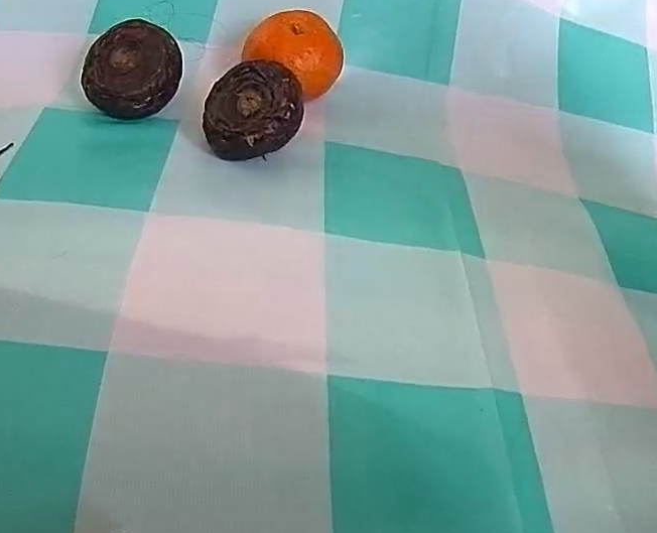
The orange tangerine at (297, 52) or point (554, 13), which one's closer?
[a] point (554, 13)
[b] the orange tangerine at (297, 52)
[b]
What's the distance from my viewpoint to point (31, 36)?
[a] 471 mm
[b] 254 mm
[b]
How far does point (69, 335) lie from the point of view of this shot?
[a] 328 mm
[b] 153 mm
[b]
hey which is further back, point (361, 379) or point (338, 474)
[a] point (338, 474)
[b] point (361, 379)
[b]
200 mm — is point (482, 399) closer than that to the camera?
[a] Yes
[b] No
[a]
